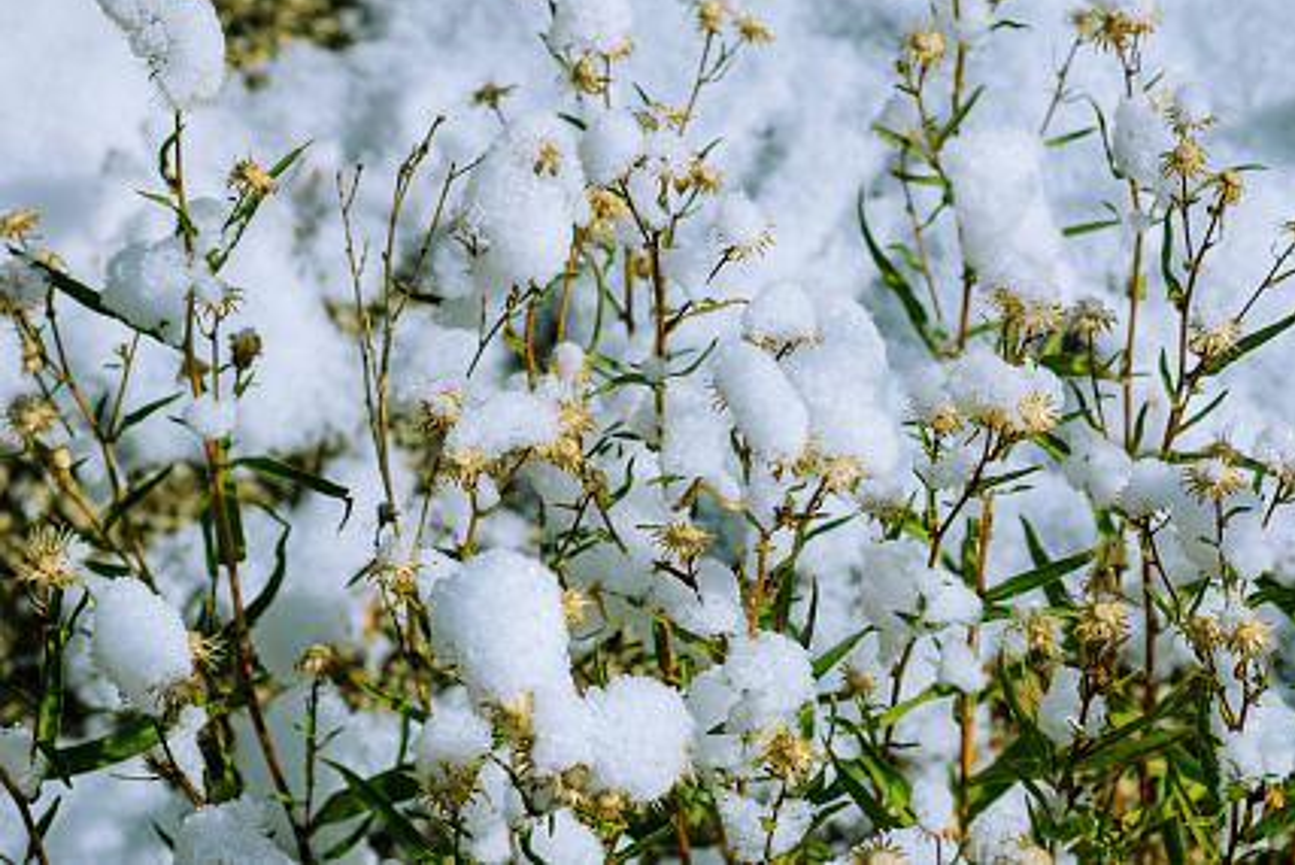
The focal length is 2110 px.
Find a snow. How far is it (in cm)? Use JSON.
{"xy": [141, 644], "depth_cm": 54.3}
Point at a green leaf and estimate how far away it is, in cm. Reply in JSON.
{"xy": [896, 283], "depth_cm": 68.5}
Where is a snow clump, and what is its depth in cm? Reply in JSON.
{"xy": [162, 13], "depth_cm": 54.5}
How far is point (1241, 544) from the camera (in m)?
0.548
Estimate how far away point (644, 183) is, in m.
0.595
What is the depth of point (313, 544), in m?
0.792
